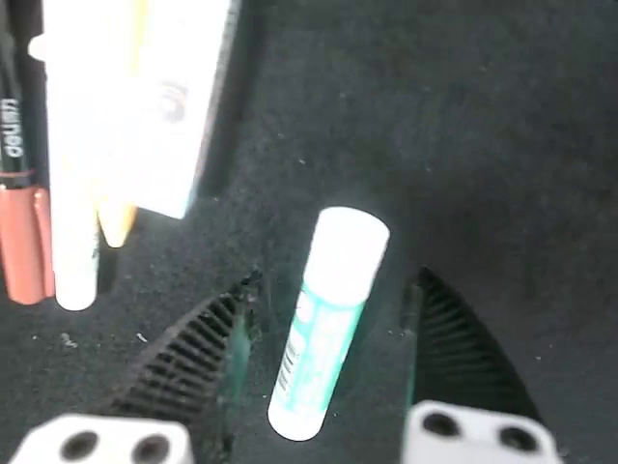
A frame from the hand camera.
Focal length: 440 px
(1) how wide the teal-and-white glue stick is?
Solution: 1.9 cm wide.
